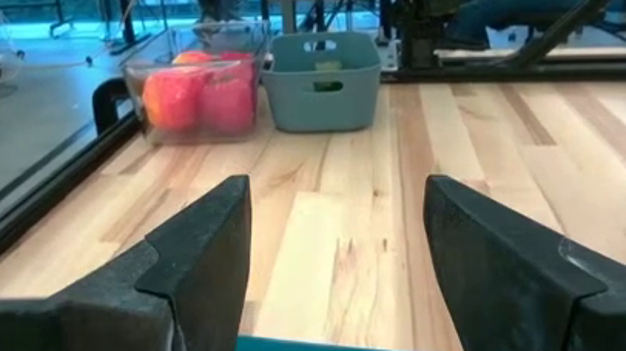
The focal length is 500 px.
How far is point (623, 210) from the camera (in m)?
0.41
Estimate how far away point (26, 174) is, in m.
2.43
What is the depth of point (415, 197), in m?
0.45
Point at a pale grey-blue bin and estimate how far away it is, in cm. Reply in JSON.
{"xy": [309, 110], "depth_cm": 57.7}
